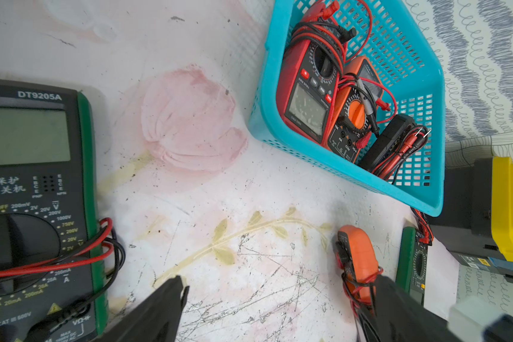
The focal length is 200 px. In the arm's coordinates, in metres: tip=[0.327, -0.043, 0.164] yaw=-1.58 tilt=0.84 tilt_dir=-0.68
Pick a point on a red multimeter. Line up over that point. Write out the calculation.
Red multimeter: pixel (309, 73)
Where the gripper would land: (199, 245)
Gap right in the image: about 0.099 m
Gap up in the image: about 0.187 m
Image right, in the arm's axes = (cos(yaw), sin(yaw)) = (cos(-1.58), sin(-1.58)) = (-0.009, -1.000)
Image up, in the arm's axes = (-sin(yaw), cos(yaw)) = (1.000, -0.009)
Move = gap right * image right + gap up * image up = 0.099 * (-0.009, -1.000) + 0.187 * (1.000, -0.009) = (0.186, -0.101) m
Target = tip + move = (0.327, -0.043) + (0.186, -0.101) = (0.513, -0.144) m
Length of the move = sqrt(0.186^2 + (-0.101)^2) = 0.212 m
Lined up to begin with (within 0.02 m)? 0.212 >= 0.02, so no
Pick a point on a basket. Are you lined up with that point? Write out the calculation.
Basket: pixel (401, 55)
Where the gripper would land: (199, 245)
Gap right in the image: about 0.297 m
Gap up in the image: about 0.282 m
Image right, in the arm's axes = (cos(yaw), sin(yaw)) = (cos(-1.58), sin(-1.58)) = (-0.009, -1.000)
Image up, in the arm's axes = (-sin(yaw), cos(yaw)) = (1.000, -0.009)
Move = gap right * image right + gap up * image up = 0.297 * (-0.009, -1.000) + 0.282 * (1.000, -0.009) = (0.279, -0.300) m
Target = tip + move = (0.327, -0.043) + (0.279, -0.300) = (0.606, -0.343) m
Length of the move = sqrt(0.279^2 + (-0.300)^2) = 0.410 m
Lined up (within 0.02 m)? 0.410 >= 0.02, so no
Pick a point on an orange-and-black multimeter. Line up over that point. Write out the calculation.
Orange-and-black multimeter: pixel (349, 126)
Where the gripper would land: (199, 245)
Gap right in the image: about 0.186 m
Gap up in the image: about 0.146 m
Image right, in the arm's axes = (cos(yaw), sin(yaw)) = (cos(-1.58), sin(-1.58)) = (-0.009, -1.000)
Image up, in the arm's axes = (-sin(yaw), cos(yaw)) = (1.000, -0.009)
Move = gap right * image right + gap up * image up = 0.186 * (-0.009, -1.000) + 0.146 * (1.000, -0.009) = (0.144, -0.187) m
Target = tip + move = (0.327, -0.043) + (0.144, -0.187) = (0.471, -0.230) m
Length of the move = sqrt(0.144^2 + (-0.187)^2) = 0.236 m
Lined up to begin with (within 0.02 m)? 0.236 >= 0.02, so no
